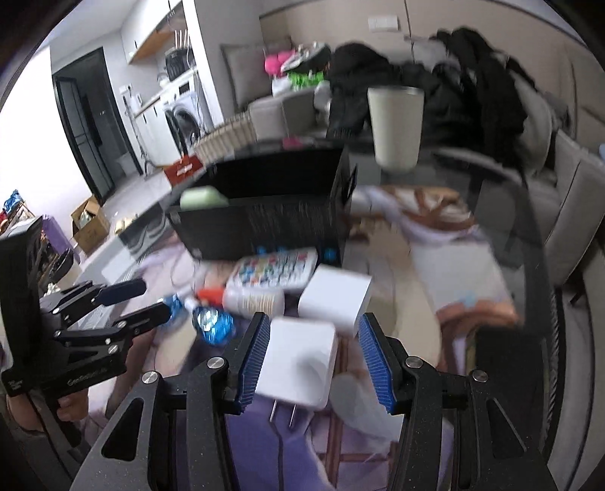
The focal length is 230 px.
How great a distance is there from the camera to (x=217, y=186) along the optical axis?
275 mm

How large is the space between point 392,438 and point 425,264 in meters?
0.148

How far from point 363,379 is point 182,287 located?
201 millimetres

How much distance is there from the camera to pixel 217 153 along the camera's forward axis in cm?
102.6

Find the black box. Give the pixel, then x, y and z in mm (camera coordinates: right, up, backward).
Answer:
[265,219], at (-39, 34, -183)

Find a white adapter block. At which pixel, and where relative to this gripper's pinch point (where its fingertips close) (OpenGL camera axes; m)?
(335, 298), offset (0.014, 0.011, -0.026)

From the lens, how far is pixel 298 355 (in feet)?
0.439

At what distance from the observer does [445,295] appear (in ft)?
0.555

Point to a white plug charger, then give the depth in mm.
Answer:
[299,366], 129 mm

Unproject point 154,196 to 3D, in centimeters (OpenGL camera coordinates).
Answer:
(-140.1, 57.4, -164.7)

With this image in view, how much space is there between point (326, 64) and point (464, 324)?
1.337 metres

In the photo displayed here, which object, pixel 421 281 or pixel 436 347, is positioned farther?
pixel 421 281

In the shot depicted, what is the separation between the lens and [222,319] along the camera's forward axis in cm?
17.5

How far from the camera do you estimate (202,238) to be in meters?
0.216

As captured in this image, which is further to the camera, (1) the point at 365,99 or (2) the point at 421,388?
(1) the point at 365,99

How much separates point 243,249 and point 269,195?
0.108 meters

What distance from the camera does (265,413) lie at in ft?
0.425

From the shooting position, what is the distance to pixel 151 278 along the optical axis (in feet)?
0.792

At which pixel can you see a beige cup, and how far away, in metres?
(397,125), 0.268 metres

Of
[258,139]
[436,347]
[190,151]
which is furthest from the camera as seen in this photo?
[190,151]

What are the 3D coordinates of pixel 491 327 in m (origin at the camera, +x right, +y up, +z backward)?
(0.133, -0.049, -0.131)
